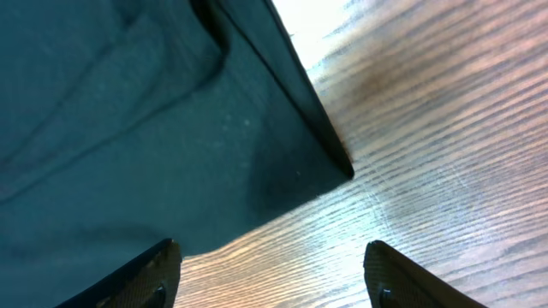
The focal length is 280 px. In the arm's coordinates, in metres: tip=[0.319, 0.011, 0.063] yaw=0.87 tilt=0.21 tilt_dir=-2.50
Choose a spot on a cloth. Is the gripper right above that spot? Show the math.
Cloth: pixel (169, 141)
Spot straight below the gripper: (298, 167)
Error right in the image ≈ -0.083 m
Error up in the image ≈ 0.008 m
Image right, in the arm's axes = (cos(yaw), sin(yaw)) = (cos(0.87), sin(0.87)) = (0.645, 0.764)
Image up, in the arm's axes = (-sin(yaw), cos(yaw)) = (-0.764, 0.645)
Move = error right × image right + error up × image up = -0.083 × (0.645, 0.764) + 0.008 × (-0.764, 0.645) = (-0.060, -0.058) m
Target = tip + move = (0.319, 0.011) + (-0.060, -0.058) = (0.259, -0.047) m
Distance to move = √((-0.060)² + (-0.058)²) = 0.083 m
Lined up (within 0.02 m)? 0.083 ≥ 0.02, so no
